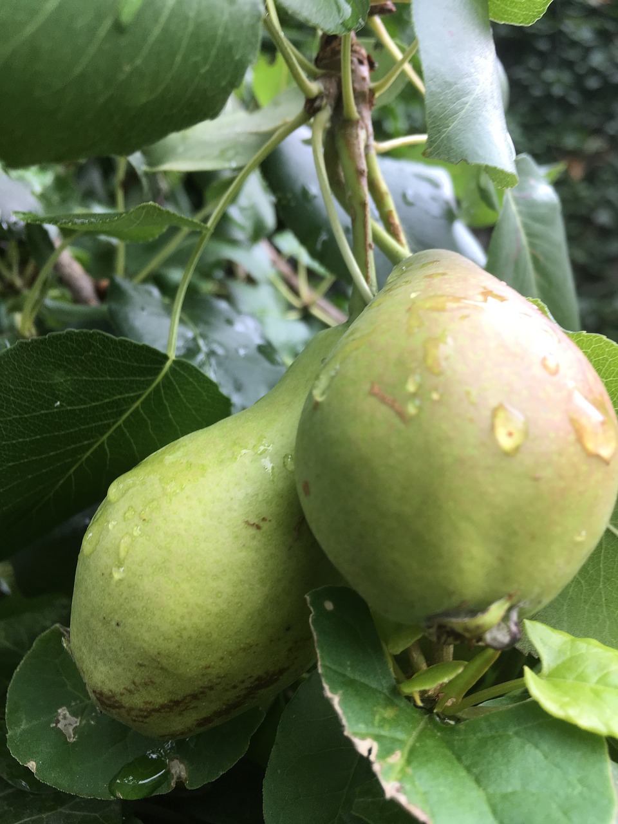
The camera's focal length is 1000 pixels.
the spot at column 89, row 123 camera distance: 7.4 inches.
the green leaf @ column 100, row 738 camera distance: 9.0 inches.
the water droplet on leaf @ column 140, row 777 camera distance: 8.7 inches.
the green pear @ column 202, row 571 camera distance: 7.6 inches.
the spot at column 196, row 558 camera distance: 7.6 inches.
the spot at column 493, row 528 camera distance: 6.7 inches.
